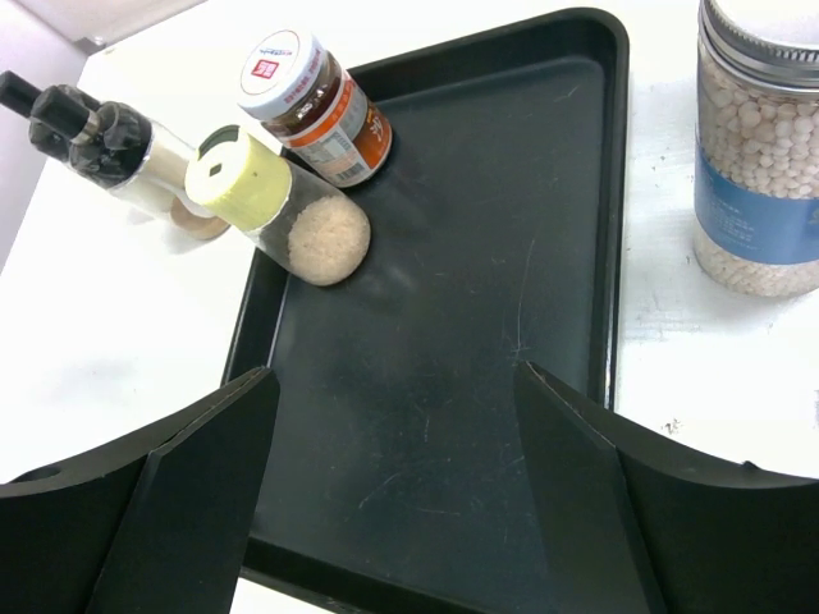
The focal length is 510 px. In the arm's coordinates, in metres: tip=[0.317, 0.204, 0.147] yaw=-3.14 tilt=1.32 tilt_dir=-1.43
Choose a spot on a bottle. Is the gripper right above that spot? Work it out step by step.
Bottle: pixel (305, 99)
Where the gripper would land: (524, 438)
Gap right in the picture ≈ -0.081 m
Gap up in the picture ≈ 0.185 m
Picture right, in the arm's axes = (cos(yaw), sin(yaw)) = (cos(-3.14), sin(-3.14)) = (-1.000, -0.002)
Picture up, in the arm's axes = (-sin(yaw), cos(yaw)) = (0.002, -1.000)
Move = gap right × picture right + gap up × picture up = -0.081 × (-1.000, -0.002) + 0.185 × (0.002, -1.000) = (0.081, -0.185) m
New position = tip + move = (0.317, 0.204) + (0.081, -0.185) = (0.398, 0.019) m
Length of the move = √(0.081² + (-0.185)²) = 0.202 m
Lined up (within 0.02 m)? 0.202 ≥ 0.02, so no
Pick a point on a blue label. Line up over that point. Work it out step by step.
Blue label: pixel (758, 227)
Where the gripper would land: (524, 438)
Gap right in the picture ≈ 0.108 m
Gap up in the picture ≈ 0.051 m
Picture right, in the arm's axes = (cos(yaw), sin(yaw)) = (cos(-3.14), sin(-3.14)) = (-1.000, -0.002)
Picture up, in the arm's axes = (-sin(yaw), cos(yaw)) = (0.002, -1.000)
Move = gap right × picture right + gap up × picture up = 0.108 × (-1.000, -0.002) + 0.051 × (0.002, -1.000) = (-0.108, -0.051) m
New position = tip + move = (0.317, 0.204) + (-0.108, -0.051) = (0.209, 0.153) m
Length of the move = √((-0.108)² + (-0.051)²) = 0.119 m
Lined up before moving (within 0.02 m)? 0.119 ≥ 0.02, so no
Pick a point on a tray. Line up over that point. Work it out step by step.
Tray: pixel (397, 505)
Where the gripper would land: (524, 438)
Gap right in the picture ≈ -0.073 m
Gap up in the picture ≈ -0.029 m
Picture right, in the arm's axes = (cos(yaw), sin(yaw)) = (cos(-3.14), sin(-3.14)) = (-1.000, -0.002)
Picture up, in the arm's axes = (-sin(yaw), cos(yaw)) = (0.002, -1.000)
Move = gap right × picture right + gap up × picture up = -0.073 × (-1.000, -0.002) + (-0.029) × (0.002, -1.000) = (0.073, 0.029) m
New position = tip + move = (0.317, 0.204) + (0.073, 0.029) = (0.390, 0.233) m
Length of the move = √(0.073² + 0.029²) = 0.079 m
Lined up before moving (within 0.02 m)? 0.079 ≥ 0.02, so no
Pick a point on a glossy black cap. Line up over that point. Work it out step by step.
Glossy black cap: pixel (21, 96)
Where the gripper would land: (524, 438)
Gap right in the picture ≈ -0.307 m
Gap up in the picture ≈ 0.252 m
Picture right, in the arm's axes = (cos(yaw), sin(yaw)) = (cos(-3.14), sin(-3.14)) = (-1.000, -0.002)
Picture up, in the arm's axes = (-sin(yaw), cos(yaw)) = (0.002, -1.000)
Move = gap right × picture right + gap up × picture up = -0.307 × (-1.000, -0.002) + 0.252 × (0.002, -1.000) = (0.308, -0.251) m
New position = tip + move = (0.317, 0.204) + (0.308, -0.251) = (0.625, -0.047) m
Length of the move = √(0.308² + (-0.251)²) = 0.397 m
Lined up before moving (within 0.02 m)? 0.397 ≥ 0.02, so no
